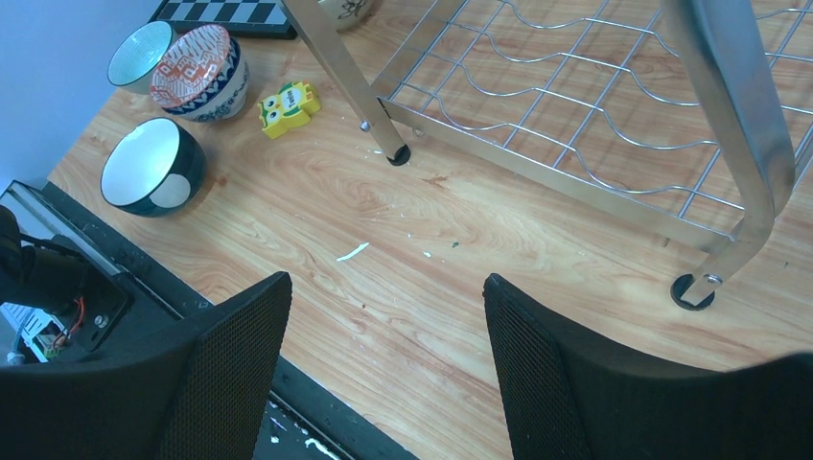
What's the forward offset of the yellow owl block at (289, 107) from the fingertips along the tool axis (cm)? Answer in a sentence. For the fingertips to be even with the yellow owl block at (289, 107), the arm must advance 31.9 cm.
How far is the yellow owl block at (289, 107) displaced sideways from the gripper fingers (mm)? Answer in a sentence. The TCP must translate sideways to align with the yellow owl block at (289, 107), by 123 mm to the left.
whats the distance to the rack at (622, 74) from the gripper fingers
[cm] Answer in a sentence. The distance from the fingertips to the rack at (622, 74) is 32.0 cm.
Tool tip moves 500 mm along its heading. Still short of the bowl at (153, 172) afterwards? no
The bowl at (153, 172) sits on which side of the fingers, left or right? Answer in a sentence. In this image, the bowl at (153, 172) sits on the gripper's left.
